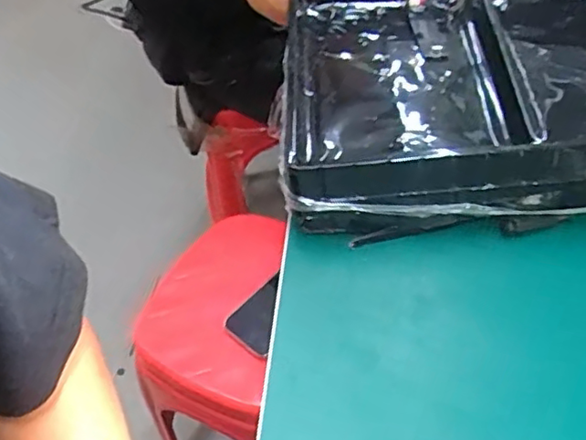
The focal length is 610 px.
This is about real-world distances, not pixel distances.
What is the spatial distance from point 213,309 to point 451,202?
433mm

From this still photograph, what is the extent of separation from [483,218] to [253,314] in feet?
1.297

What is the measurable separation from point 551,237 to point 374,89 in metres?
0.208

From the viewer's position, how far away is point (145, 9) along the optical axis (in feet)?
3.142

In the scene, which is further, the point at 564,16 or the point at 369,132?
the point at 564,16

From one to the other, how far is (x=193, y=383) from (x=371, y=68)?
0.426 m

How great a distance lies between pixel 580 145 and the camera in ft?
1.391

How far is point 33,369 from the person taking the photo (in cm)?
33.2

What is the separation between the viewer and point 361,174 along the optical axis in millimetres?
447

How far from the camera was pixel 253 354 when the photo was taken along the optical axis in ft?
2.487

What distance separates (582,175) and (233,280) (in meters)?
0.503

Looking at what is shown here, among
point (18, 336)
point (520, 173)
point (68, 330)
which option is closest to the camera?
point (18, 336)

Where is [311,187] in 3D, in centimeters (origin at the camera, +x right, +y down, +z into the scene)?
(1.5, -2.4, 45.6)

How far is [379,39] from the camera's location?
604mm

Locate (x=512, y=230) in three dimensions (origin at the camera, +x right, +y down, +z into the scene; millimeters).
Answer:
(172, 8, 465)

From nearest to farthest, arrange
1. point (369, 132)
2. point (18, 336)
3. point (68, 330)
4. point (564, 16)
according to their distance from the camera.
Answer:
point (18, 336), point (68, 330), point (369, 132), point (564, 16)

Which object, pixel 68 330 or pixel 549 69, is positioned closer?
pixel 68 330

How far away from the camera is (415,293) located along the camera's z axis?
1.492 ft

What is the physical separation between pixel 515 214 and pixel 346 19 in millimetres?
275

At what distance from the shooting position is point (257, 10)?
0.721 meters

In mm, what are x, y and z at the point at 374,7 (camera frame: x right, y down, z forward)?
(84, -215, 624)

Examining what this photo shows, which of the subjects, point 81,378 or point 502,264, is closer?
point 81,378

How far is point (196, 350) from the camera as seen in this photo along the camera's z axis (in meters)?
0.773
